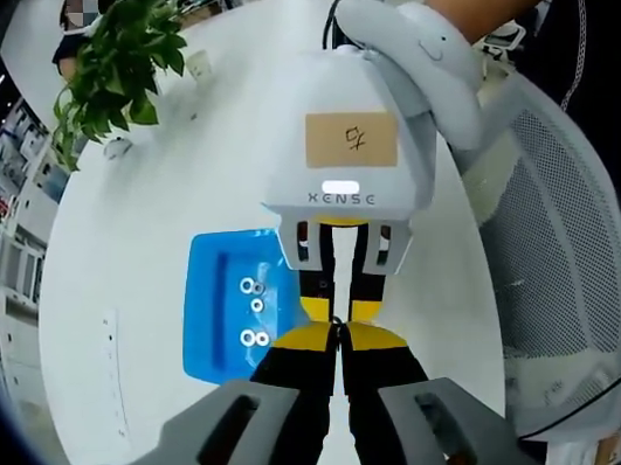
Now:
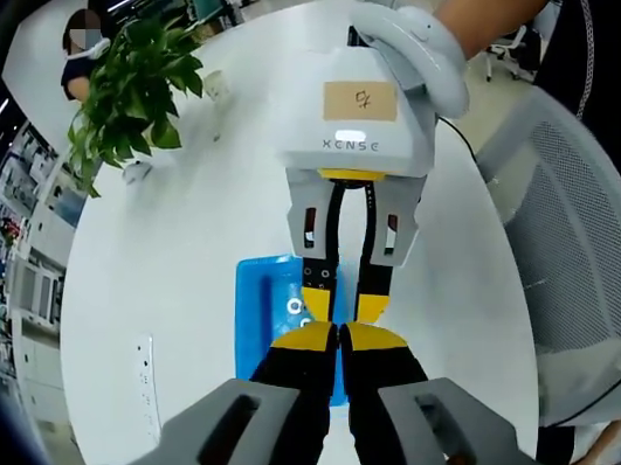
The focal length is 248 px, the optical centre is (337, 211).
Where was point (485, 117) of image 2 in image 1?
hidden
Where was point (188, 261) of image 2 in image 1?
[155, 236]
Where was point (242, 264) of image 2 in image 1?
[199, 238]
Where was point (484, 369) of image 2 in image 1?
[445, 371]
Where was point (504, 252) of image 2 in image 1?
[475, 247]
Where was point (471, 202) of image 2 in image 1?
[442, 191]
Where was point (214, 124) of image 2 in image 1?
[194, 103]
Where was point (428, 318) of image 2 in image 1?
[385, 310]
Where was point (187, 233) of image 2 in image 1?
[156, 209]
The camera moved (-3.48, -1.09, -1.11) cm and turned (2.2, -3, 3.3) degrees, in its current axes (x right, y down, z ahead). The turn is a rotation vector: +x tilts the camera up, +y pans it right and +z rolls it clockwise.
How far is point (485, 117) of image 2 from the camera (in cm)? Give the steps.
In image 1: hidden, so can't triangulate
Estimated depth: about 132.2 cm
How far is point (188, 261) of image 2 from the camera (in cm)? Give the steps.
In image 1: (155, 236)
Lens distortion: too large to triangulate
Estimated depth: about 35.4 cm
